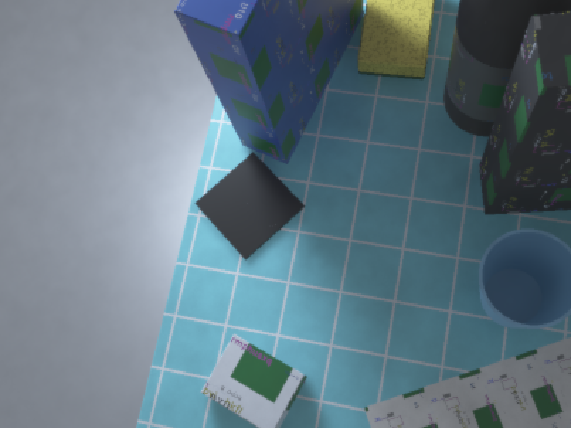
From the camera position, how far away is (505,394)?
27.94 inches

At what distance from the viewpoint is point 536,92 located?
49.2 cm

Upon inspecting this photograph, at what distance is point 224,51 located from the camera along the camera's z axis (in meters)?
0.578

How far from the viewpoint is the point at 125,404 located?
1.495 meters

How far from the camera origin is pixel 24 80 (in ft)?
5.678

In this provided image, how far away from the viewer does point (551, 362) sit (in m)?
0.712

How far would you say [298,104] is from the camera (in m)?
0.745

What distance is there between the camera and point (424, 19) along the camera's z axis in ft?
2.600

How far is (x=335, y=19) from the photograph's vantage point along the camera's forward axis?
74.2cm
